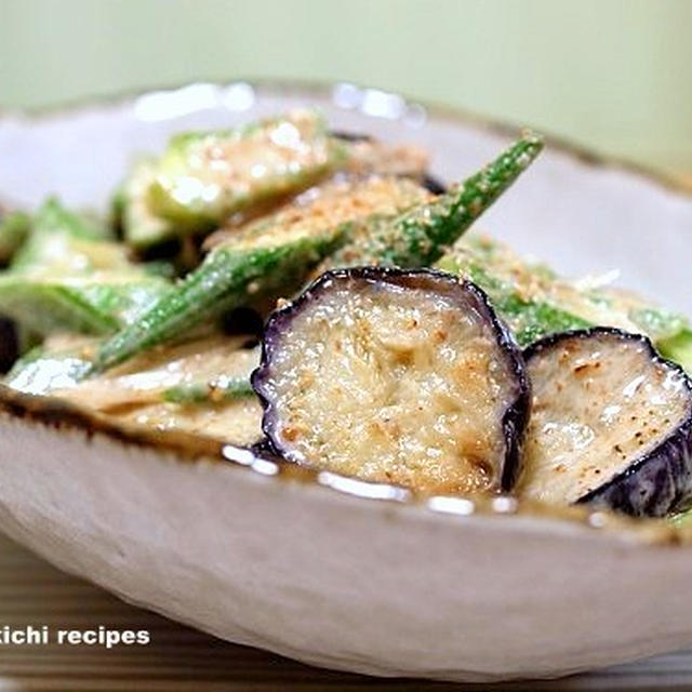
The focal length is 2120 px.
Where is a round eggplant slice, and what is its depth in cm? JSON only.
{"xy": [395, 382], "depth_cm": 30.5}
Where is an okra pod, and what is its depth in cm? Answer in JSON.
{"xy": [264, 262], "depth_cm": 34.4}
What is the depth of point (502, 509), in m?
0.251
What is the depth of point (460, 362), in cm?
30.2
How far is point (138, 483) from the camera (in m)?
0.268
